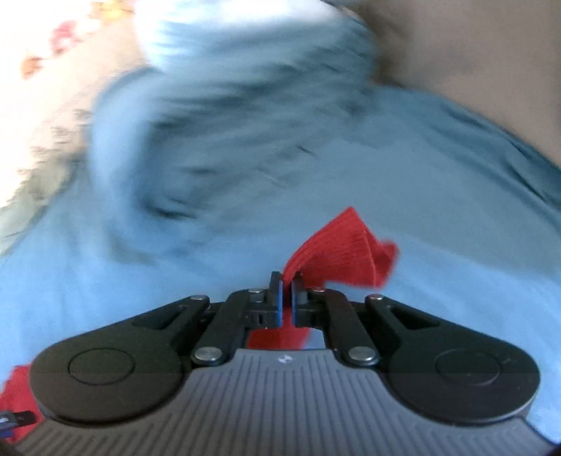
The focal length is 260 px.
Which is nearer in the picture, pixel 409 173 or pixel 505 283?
pixel 505 283

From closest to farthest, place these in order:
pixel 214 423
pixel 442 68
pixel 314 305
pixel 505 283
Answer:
pixel 214 423
pixel 314 305
pixel 505 283
pixel 442 68

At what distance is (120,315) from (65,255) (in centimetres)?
32.8

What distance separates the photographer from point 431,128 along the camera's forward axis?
1.165 feet

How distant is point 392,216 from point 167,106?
0.942 ft

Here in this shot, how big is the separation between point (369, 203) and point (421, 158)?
0.12 meters

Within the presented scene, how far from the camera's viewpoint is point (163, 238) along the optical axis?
30.0 cm

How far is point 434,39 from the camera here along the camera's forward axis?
36.5 cm

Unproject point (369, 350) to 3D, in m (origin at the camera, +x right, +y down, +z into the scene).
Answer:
(0.021, 0.032, 0.058)

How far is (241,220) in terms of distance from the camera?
1.026ft

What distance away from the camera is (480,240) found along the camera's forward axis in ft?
0.69

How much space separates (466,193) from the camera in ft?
0.84

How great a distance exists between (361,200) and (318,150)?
0.13 m

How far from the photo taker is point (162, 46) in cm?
31.0

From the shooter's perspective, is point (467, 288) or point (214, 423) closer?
point (214, 423)

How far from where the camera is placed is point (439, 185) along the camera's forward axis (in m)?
0.27

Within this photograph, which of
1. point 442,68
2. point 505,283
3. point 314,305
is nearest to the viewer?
point 314,305

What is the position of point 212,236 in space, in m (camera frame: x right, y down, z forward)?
(-0.088, 0.015, 0.306)

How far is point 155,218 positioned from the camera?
296mm

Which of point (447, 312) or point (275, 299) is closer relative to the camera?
point (275, 299)

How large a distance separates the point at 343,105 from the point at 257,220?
0.29 metres

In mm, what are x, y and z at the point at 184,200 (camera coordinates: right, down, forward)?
(-123, -28, 300)

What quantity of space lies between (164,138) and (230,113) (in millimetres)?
88
